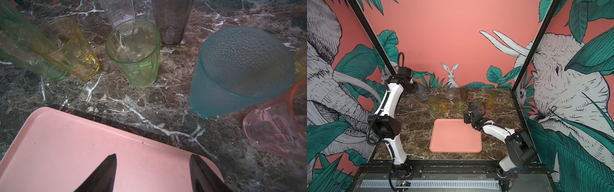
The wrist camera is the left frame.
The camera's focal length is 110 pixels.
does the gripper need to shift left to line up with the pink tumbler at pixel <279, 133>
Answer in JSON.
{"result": false}
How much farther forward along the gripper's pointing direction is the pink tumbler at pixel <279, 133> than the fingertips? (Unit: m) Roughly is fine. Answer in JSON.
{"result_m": 0.03}
